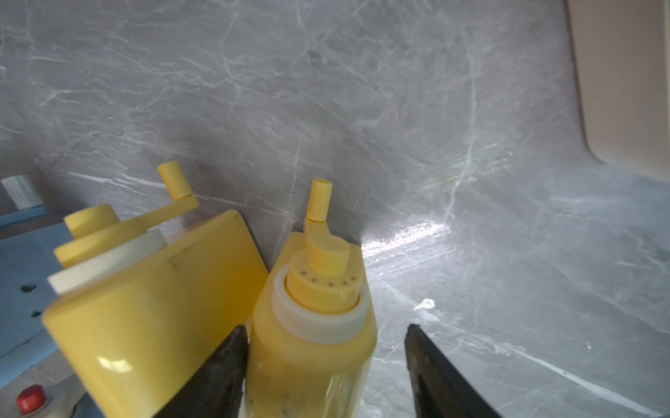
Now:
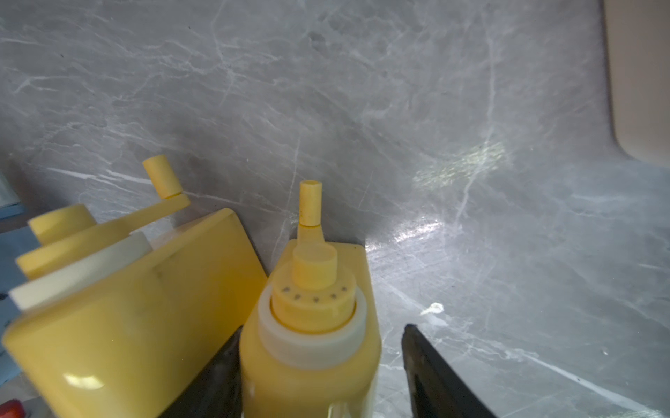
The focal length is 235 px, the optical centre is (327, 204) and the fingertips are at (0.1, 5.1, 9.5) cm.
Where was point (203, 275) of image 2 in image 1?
[211, 269]
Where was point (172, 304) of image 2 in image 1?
[185, 293]
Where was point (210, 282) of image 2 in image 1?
[217, 275]
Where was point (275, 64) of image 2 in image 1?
[277, 79]
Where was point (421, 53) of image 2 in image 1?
[409, 69]
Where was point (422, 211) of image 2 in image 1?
[412, 212]
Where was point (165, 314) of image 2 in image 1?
[179, 301]
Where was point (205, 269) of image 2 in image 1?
[213, 263]
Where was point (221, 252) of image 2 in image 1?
[227, 248]
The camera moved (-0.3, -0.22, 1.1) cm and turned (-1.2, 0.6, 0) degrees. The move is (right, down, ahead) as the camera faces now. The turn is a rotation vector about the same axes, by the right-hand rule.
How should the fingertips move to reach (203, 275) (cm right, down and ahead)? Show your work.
Match in image 1: (211, 269)
Lens distortion: small
Corrected for the turn = (211, 269) rotated by (1.2, -0.6, 0) degrees = (209, 264)
Parallax in y = 264 - 275 = -11 px
Pixels from centre = 264 - 204 = 60 px
Depth = (focal length × move down - pixels from centre × move ahead) / parallax = (235 × (-0.22) - 60 × 1.1) / (-11) = (-51.7 - 66) / (-11) = -117.7 / (-11) = 10.7 cm
Right of the camera ≈ -5.7 cm
Down from the camera ≈ 3.0 cm
Offset = (right, down, depth) - fingertips = (-5.7, 3.0, 10.7) - (0.1, 5.1, 9.5) = (-5.8, -2.1, 1.2) cm
Would the fingertips close on that exact spot? no
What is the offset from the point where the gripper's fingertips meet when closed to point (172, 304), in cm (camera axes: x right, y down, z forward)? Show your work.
Match in image 1: (185, 293)
Lens distortion: small
Corrected for the turn = (185, 293) rotated by (1.2, -0.6, 0) degrees = (183, 288)
Parallax in y = 288 - 304 = -16 px
Pixels from centre = 288 - 204 = 84 px
Depth = (focal length × move down - pixels from centre × move ahead) / parallax = (235 × (-0.22) - 84 × 1.1) / (-16) = (-51.7 - 92.4) / (-16) = -144.1 / (-16) = 9.0 cm
Right of the camera ≈ -5.9 cm
Down from the camera ≈ 3.6 cm
Offset = (right, down, depth) - fingertips = (-5.9, 3.6, 9.0) - (0.1, 5.1, 9.5) = (-6.0, -1.5, -0.5) cm
Would the fingertips close on that exact spot? no
